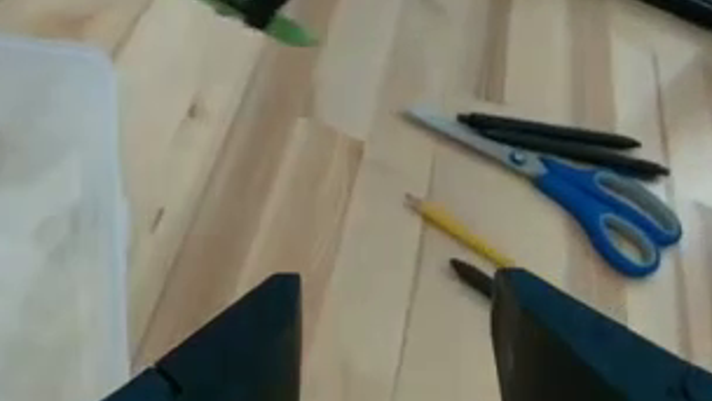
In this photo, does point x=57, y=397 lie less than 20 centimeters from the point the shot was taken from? no
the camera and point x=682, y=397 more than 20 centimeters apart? no
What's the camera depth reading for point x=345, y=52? 51.1 centimeters
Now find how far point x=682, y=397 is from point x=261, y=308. 4.6 centimeters
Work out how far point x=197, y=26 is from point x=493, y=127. 20.3 centimeters
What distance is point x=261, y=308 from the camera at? 9.1 centimeters
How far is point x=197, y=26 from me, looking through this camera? 47.7 centimeters
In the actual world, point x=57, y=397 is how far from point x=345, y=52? 29.3 centimeters
